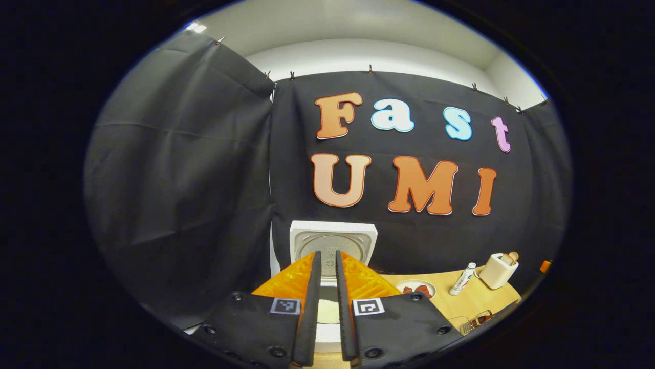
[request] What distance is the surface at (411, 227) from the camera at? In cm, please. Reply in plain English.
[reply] The depth of the surface at (411, 227) is 77.4 centimetres.
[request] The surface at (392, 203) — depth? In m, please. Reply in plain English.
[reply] Relative to the camera, the surface at (392, 203) sits at a depth of 0.808 metres.
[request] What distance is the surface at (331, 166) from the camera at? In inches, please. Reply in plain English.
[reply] From the lens, the surface at (331, 166) is about 36.3 inches away.
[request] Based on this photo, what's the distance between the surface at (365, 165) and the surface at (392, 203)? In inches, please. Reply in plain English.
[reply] The direct distance between the surface at (365, 165) and the surface at (392, 203) works out to 10.6 inches.
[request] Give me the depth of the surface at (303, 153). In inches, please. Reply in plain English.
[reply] Along the camera's viewing axis, the surface at (303, 153) is 39.0 inches out.
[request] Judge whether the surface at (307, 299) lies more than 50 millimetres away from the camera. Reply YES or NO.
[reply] YES
